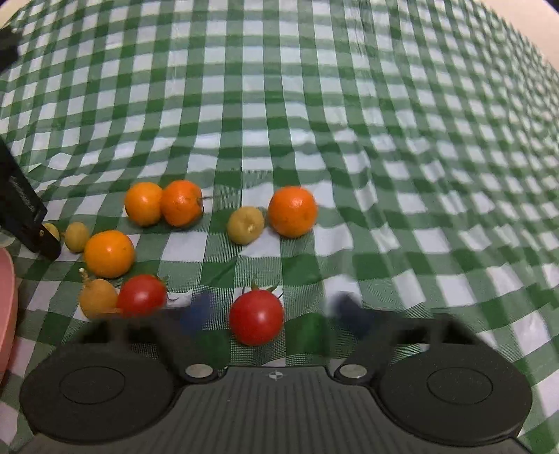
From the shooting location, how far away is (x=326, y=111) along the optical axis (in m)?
0.34

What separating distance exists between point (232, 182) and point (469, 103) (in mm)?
444

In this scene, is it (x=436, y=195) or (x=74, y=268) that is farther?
(x=436, y=195)

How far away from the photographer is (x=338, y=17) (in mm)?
334

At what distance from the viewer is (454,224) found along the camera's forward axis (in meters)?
0.21

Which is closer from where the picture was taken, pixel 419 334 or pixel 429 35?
pixel 419 334

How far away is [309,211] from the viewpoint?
18.4 centimetres

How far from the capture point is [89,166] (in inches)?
10.84

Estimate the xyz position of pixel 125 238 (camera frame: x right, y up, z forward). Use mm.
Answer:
(-108, -3, 164)

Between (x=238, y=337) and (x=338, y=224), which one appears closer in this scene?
(x=238, y=337)

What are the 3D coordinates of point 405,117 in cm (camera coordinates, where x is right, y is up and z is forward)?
(19.3, 17.8, 33.5)

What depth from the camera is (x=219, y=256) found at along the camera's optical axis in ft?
0.58

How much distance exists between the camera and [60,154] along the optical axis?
0.28 meters

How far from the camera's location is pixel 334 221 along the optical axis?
0.21 meters

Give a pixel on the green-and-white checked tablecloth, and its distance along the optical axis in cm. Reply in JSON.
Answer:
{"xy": [314, 105], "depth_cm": 34.5}

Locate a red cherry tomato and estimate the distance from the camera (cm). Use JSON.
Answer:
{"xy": [257, 317], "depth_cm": 12.3}

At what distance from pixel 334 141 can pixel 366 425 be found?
1.042 feet

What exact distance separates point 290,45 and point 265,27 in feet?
0.18

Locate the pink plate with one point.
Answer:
(7, 304)

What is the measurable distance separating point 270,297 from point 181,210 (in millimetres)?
100
